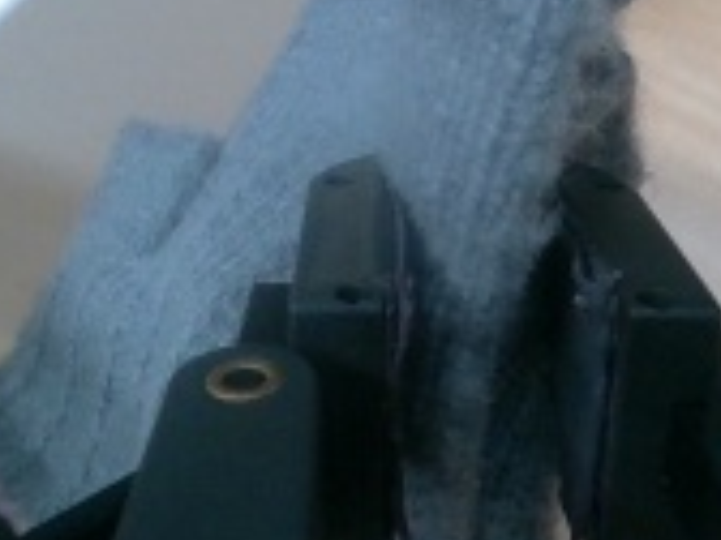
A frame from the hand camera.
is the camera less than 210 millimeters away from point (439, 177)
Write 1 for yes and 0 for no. 1
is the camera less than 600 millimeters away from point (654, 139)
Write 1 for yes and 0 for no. 1
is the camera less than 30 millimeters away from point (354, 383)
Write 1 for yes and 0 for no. 0
